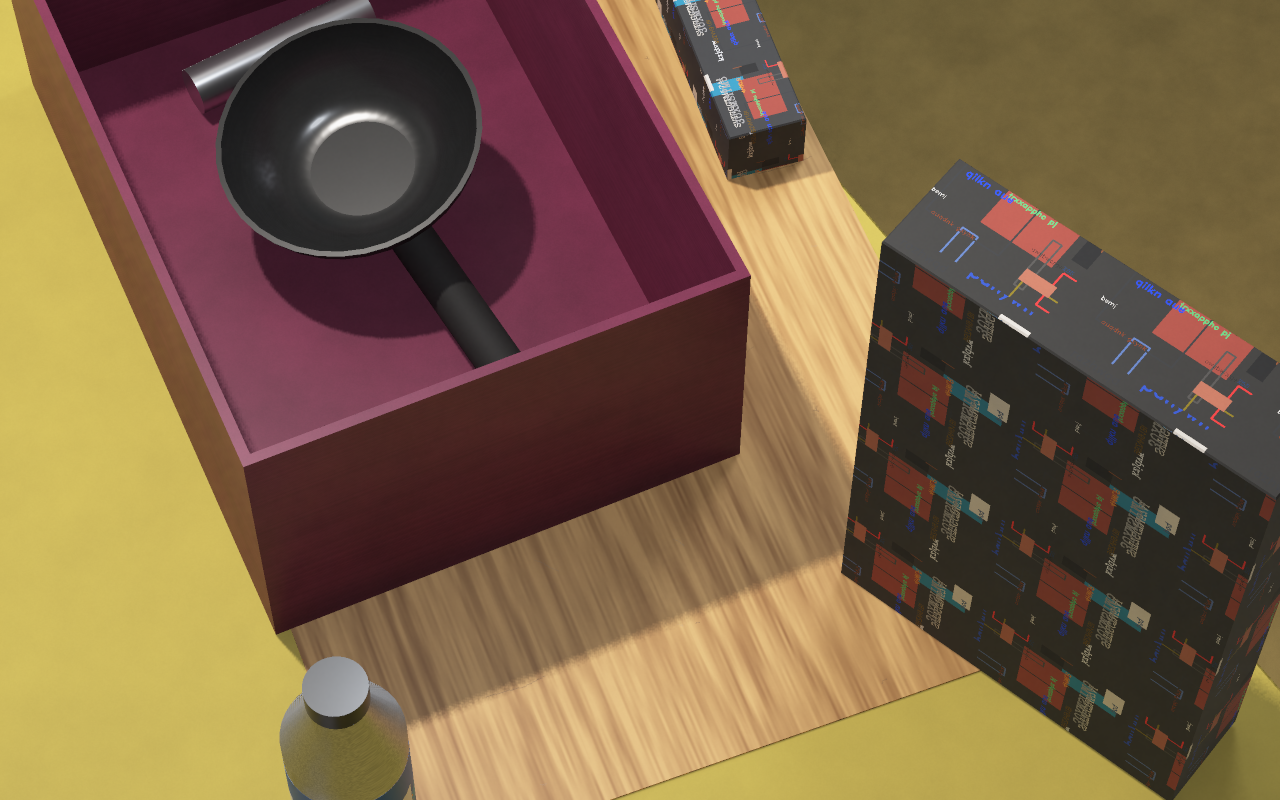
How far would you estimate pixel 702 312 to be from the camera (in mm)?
1586

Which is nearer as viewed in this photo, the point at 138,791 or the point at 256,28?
the point at 138,791

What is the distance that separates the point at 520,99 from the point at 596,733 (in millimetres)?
392

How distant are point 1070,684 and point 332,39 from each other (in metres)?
0.533

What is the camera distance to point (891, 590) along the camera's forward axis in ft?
5.449

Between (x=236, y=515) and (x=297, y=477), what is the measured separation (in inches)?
3.80

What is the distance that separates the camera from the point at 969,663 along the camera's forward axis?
166.0 cm

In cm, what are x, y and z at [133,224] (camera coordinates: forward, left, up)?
(159.4, 24.6, 8.5)

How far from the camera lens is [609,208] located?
1.775 meters

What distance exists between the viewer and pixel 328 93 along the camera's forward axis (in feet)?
5.870

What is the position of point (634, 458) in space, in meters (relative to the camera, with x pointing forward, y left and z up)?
(1.677, 0.003, -0.030)

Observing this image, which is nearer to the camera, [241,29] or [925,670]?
[925,670]

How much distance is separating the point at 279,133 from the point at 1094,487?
54.7 centimetres

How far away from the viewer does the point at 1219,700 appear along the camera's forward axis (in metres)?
1.556

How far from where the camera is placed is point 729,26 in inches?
71.60

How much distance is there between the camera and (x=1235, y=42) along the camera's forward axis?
2.974 metres

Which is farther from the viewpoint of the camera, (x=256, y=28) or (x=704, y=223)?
(x=256, y=28)
